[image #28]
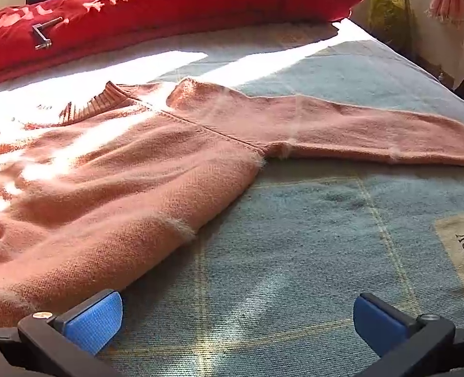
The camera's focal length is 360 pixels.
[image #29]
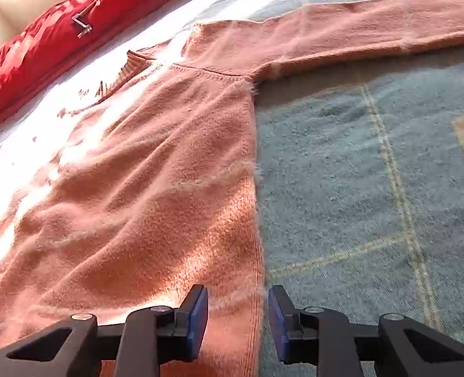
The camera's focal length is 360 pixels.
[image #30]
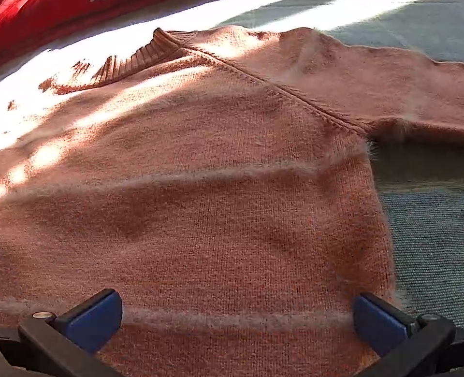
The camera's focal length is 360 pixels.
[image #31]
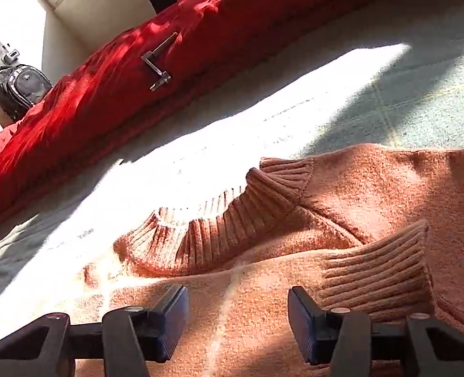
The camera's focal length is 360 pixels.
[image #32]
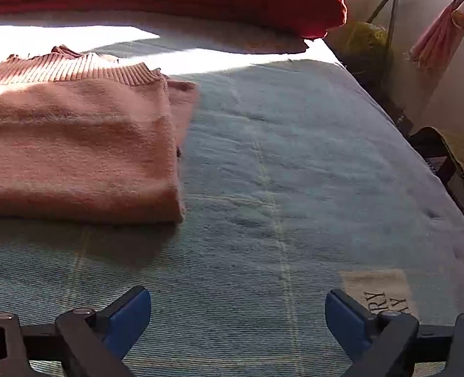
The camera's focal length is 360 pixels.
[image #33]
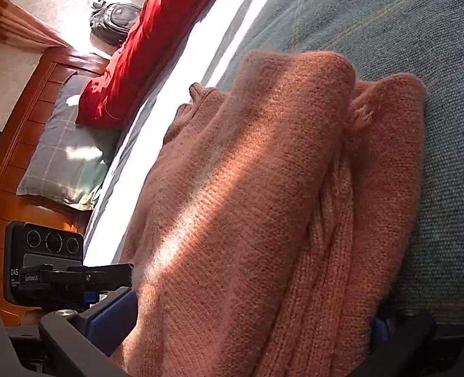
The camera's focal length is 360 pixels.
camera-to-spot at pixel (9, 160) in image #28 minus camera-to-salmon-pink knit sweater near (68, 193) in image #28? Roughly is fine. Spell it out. Eight centimetres.
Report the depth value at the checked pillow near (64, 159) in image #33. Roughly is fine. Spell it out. One hundred forty centimetres.
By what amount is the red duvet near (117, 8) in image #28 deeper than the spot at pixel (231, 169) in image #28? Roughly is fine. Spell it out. Thirty-seven centimetres.
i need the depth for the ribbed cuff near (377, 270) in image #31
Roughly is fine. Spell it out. Sixteen centimetres.
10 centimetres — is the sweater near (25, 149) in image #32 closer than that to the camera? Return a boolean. False
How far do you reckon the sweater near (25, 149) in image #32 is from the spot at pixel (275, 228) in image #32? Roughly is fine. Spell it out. Twenty-three centimetres.
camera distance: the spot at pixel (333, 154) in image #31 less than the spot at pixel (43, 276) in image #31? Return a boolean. True
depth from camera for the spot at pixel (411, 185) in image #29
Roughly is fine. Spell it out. Twenty-one centimetres.
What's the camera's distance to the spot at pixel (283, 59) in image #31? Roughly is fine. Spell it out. Forty-five centimetres.
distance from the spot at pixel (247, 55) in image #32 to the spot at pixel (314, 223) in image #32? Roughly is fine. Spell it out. Forty centimetres.
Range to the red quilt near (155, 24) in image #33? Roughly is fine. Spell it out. Eighty-nine centimetres.
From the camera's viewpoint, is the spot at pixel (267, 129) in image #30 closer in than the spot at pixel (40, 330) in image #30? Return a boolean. False
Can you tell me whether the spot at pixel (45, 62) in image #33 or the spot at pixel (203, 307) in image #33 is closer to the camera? The spot at pixel (203, 307) in image #33.
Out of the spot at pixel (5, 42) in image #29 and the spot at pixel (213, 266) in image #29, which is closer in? The spot at pixel (213, 266) in image #29.
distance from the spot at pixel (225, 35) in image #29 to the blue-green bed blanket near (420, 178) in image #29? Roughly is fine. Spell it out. Thirty-one centimetres.
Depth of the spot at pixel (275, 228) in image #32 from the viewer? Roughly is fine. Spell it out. Thirty-one centimetres.
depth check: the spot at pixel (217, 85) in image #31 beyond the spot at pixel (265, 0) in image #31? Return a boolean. True
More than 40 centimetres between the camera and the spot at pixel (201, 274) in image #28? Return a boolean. False
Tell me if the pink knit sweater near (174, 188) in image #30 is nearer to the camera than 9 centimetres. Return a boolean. False
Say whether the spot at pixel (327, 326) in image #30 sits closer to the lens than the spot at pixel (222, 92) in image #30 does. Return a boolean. True
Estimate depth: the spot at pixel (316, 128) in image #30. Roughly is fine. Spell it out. Twenty-two centimetres.
